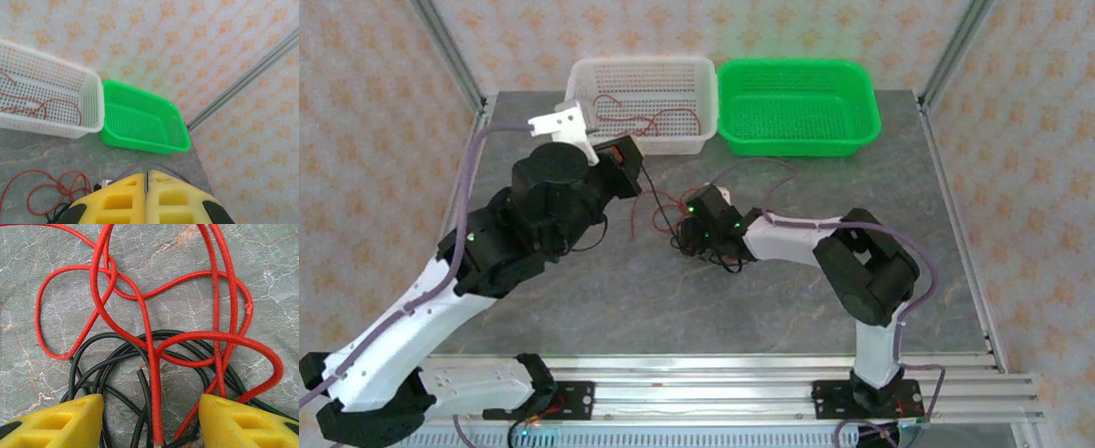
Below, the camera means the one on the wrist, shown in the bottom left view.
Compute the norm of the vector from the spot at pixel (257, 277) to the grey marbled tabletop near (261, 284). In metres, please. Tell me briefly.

Approximately 0.005 m.

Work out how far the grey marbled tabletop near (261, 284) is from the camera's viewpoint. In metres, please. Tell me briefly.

Looks like 0.096 m.

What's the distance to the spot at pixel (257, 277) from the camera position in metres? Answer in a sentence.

It's roughly 0.097 m from the lens.

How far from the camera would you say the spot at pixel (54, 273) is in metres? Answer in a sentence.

It's about 0.134 m away.

